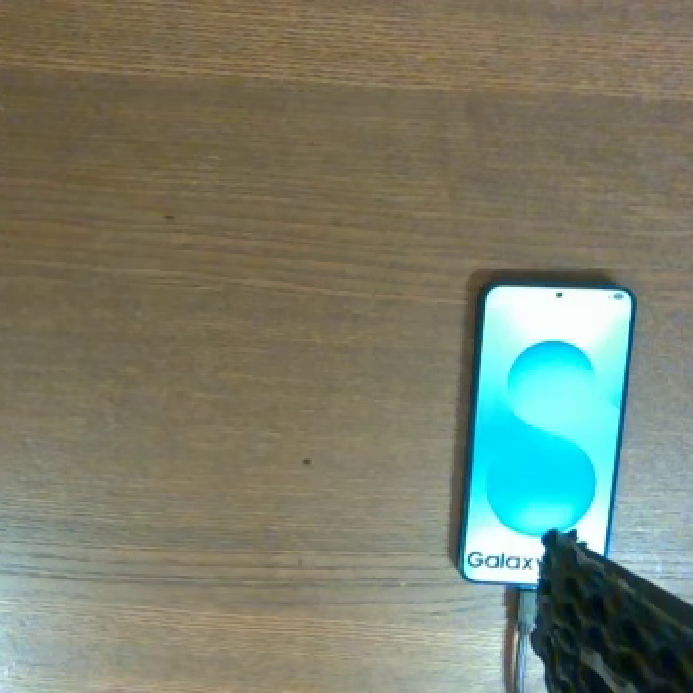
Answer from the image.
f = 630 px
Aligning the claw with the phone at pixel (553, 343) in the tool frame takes 0.15 m to the right and 0.06 m down.
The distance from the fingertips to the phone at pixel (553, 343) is 0.27 m.
